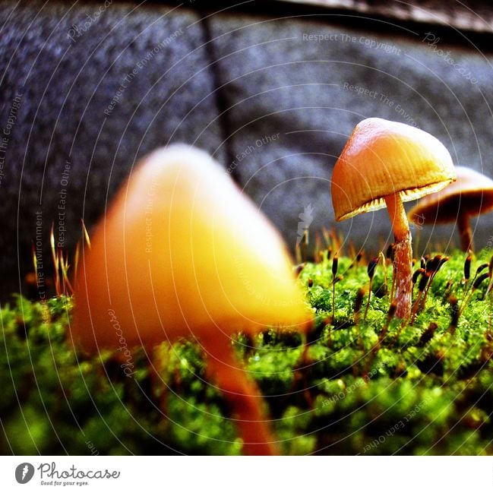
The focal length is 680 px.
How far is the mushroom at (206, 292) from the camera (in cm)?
10.1
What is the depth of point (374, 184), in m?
0.102
